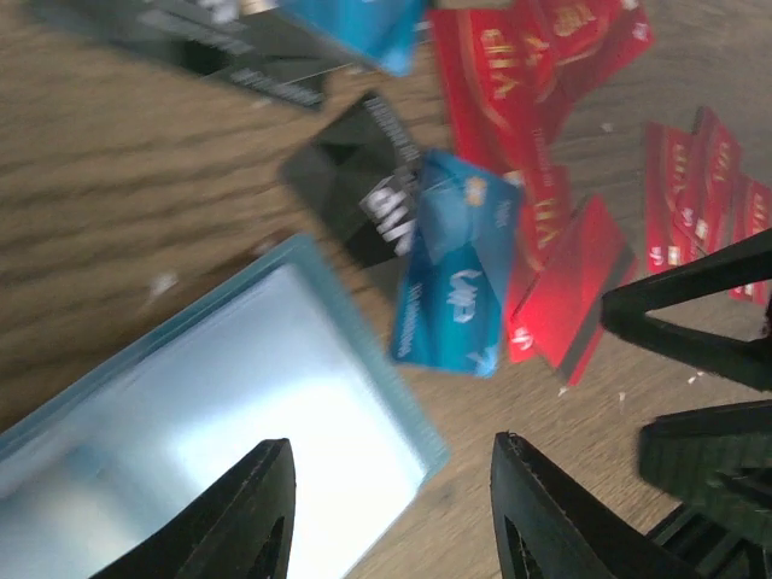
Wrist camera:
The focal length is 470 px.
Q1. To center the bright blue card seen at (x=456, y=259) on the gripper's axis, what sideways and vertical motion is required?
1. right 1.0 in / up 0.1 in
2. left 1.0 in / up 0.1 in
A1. 1

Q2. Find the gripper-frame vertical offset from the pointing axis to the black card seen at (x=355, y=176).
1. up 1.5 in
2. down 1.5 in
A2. 1

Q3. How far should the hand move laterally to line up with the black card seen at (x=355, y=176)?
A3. left 0.5 in

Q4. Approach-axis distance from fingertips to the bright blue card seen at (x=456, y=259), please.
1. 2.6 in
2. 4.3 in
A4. 2

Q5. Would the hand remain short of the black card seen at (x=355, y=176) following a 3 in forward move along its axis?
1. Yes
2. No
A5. 1

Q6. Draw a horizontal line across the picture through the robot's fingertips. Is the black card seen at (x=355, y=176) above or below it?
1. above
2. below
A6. 1

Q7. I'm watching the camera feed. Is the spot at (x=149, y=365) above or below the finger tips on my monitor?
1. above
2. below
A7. 1

